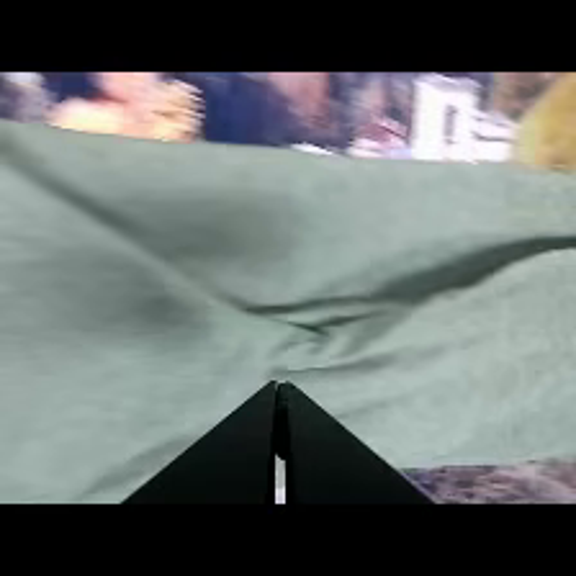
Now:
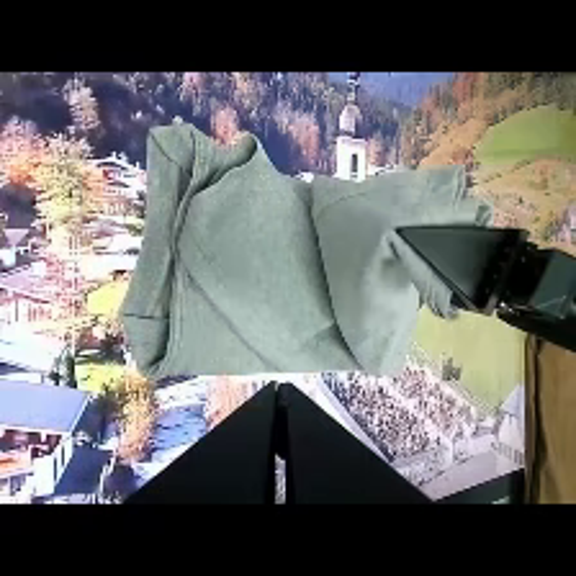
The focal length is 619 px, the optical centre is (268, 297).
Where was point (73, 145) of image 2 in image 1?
out of view
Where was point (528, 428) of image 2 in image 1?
out of view
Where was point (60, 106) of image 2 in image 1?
out of view
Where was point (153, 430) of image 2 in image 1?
out of view
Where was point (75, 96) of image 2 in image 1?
out of view
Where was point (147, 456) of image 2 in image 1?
out of view
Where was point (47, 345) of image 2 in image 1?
out of view
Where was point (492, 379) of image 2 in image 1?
out of view
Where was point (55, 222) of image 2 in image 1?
out of view
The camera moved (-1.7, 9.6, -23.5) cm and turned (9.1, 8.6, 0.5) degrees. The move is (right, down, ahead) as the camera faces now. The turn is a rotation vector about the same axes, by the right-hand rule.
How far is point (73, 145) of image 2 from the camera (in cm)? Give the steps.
In image 1: out of view, so can't triangulate
Depth by eye ≈ 45.3 cm
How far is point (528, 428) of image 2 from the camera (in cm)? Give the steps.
In image 1: out of view, so can't triangulate
Depth by eye ≈ 89.4 cm
